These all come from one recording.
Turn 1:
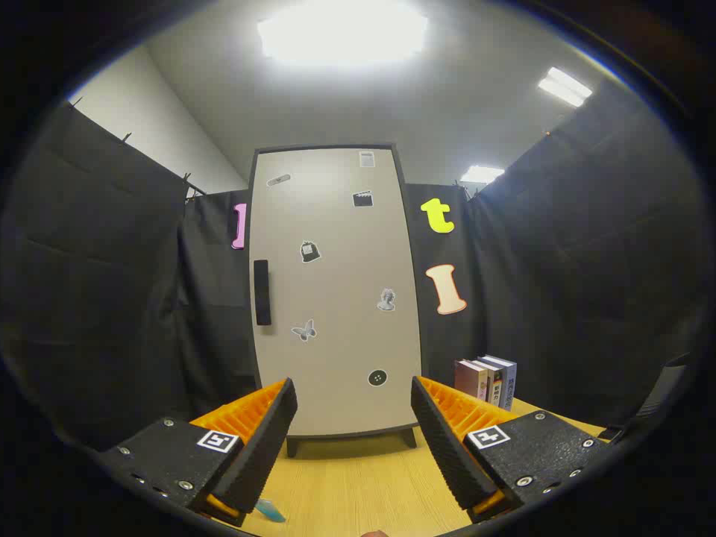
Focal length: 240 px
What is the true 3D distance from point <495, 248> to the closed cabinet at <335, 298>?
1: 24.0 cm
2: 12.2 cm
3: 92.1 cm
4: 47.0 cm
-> 3
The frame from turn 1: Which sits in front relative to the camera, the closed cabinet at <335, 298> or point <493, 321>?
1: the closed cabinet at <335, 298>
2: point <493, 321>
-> 1
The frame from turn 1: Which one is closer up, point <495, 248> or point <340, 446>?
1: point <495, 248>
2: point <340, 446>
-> 2
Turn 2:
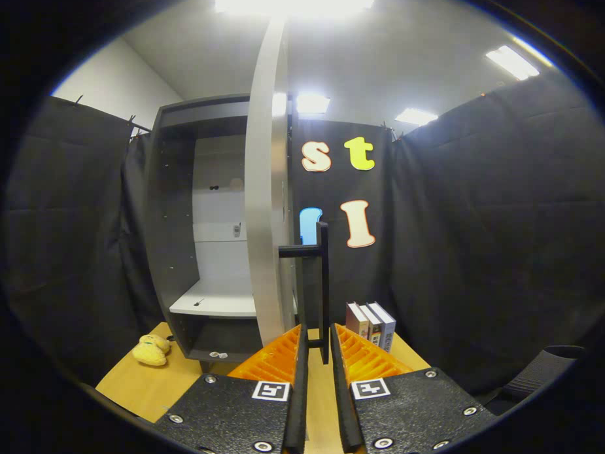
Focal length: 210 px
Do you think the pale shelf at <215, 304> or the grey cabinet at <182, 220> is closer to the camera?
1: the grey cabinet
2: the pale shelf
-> 2
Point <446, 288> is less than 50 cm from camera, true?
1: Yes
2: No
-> 2
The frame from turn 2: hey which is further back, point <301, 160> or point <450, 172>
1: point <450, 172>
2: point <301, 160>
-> 2
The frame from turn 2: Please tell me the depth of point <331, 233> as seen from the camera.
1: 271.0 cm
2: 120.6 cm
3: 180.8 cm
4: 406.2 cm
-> 2
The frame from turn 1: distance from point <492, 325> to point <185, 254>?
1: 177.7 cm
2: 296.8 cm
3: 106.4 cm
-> 1
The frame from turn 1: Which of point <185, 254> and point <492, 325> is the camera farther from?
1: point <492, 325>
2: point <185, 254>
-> 2
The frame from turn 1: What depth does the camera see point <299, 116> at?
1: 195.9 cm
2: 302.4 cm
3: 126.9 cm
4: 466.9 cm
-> 1
